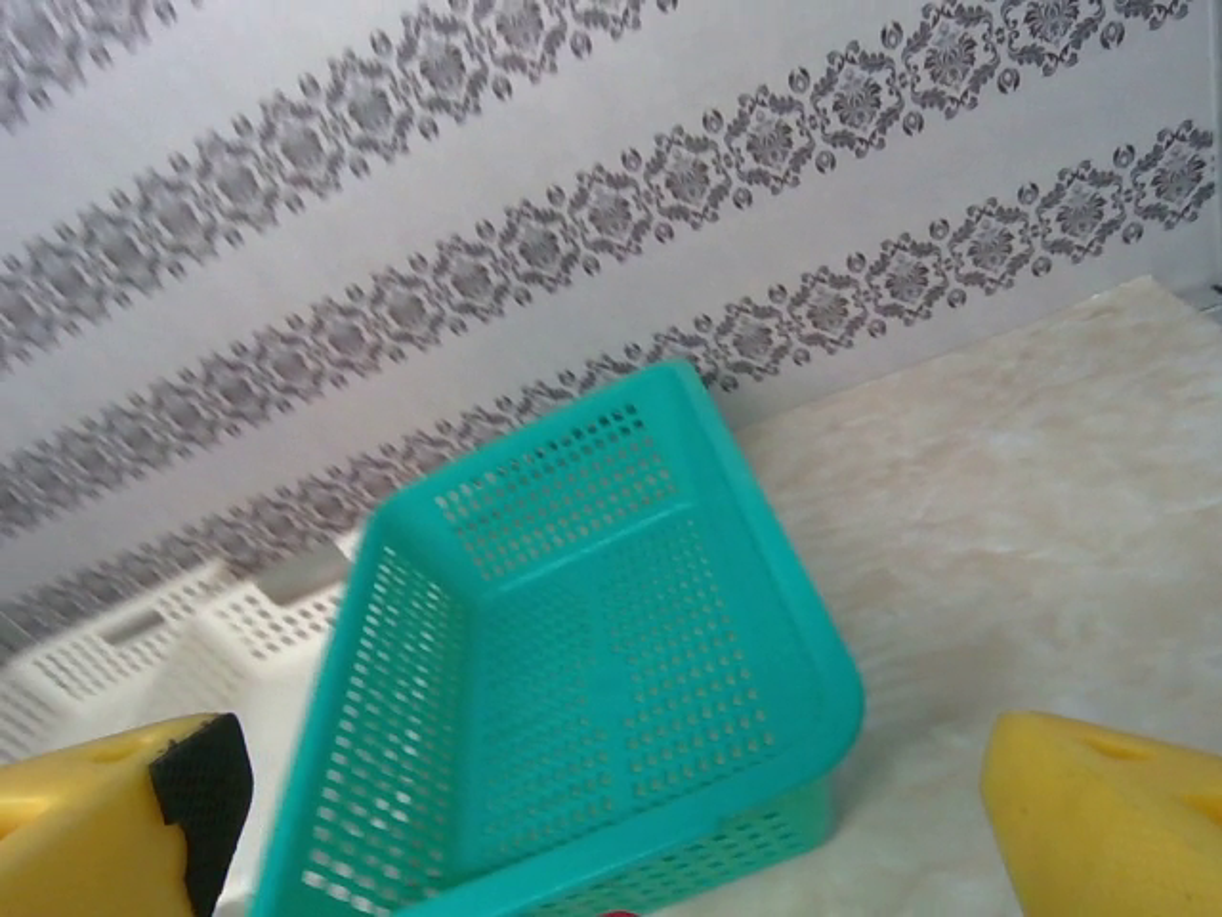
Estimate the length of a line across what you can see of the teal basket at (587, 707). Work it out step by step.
True size ≈ 26.0 cm
Edge pixels: (273, 835), (802, 570)
Size in the image = √((802 - 273)² + (835 - 570)²) = 592 px
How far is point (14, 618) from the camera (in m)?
0.819
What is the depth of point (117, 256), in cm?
58.0
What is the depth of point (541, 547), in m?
0.577
